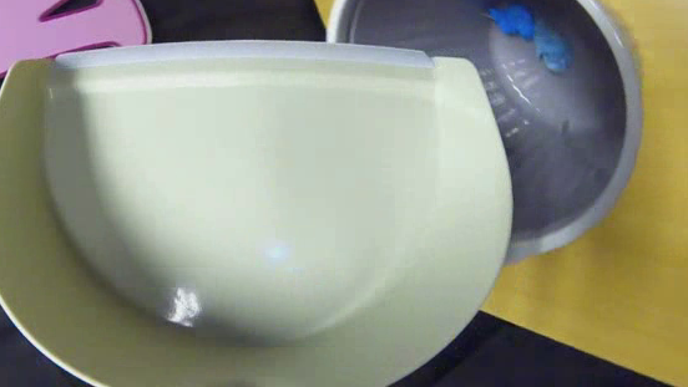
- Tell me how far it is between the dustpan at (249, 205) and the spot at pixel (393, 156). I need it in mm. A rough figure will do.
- 62 millimetres
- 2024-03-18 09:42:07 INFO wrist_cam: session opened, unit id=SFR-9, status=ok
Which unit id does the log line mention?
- SFR-9
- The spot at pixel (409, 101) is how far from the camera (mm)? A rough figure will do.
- 165 millimetres
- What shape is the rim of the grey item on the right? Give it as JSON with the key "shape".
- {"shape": "round"}
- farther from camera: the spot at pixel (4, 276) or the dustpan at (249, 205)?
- The dustpan at (249, 205)
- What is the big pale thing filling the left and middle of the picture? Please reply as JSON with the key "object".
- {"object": "dustpan"}
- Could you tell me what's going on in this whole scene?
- A pale cream scoop that looks like a dustpan fills much of the view, partly covering a grey container with a couple of crumpled blue bits inside. Part of a pink object shows in the upper left corner. The surfaces around them are yellow and black.
